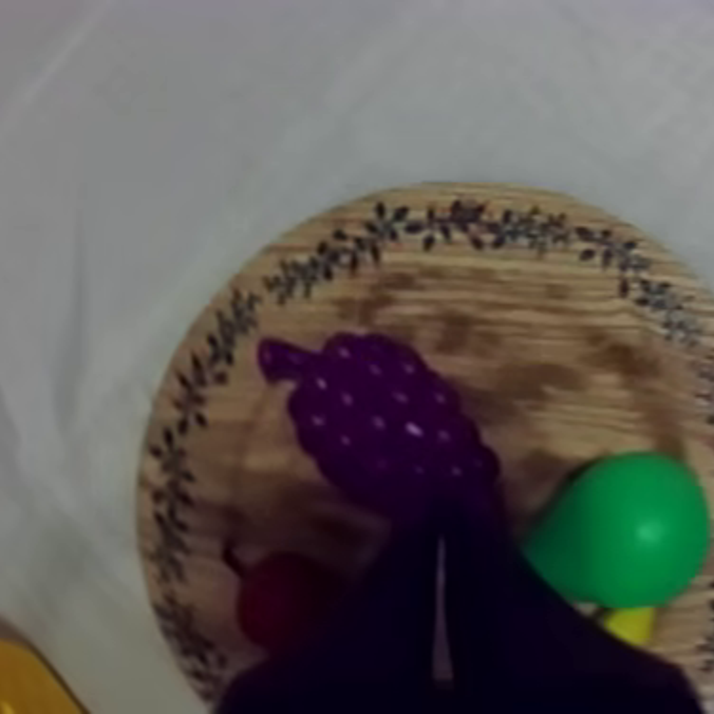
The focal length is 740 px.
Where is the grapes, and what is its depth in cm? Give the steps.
Location: (382, 418)
Opposite edges: (316, 464), (447, 384)
Size in pixels = √((447 - 316)² + (464 - 384)²) = 153 px
Physical size ≈ 6.7 cm
Distance from the camera = focal length × physical size / size in pixels = 740 × 6.7 / 153 = 32.4 cm
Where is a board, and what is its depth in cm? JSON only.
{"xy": [544, 266], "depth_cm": 35.1}
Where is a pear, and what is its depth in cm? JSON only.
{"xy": [621, 526], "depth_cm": 28.3}
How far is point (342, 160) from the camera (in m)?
0.382
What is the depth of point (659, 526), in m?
0.279
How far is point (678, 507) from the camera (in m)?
0.280
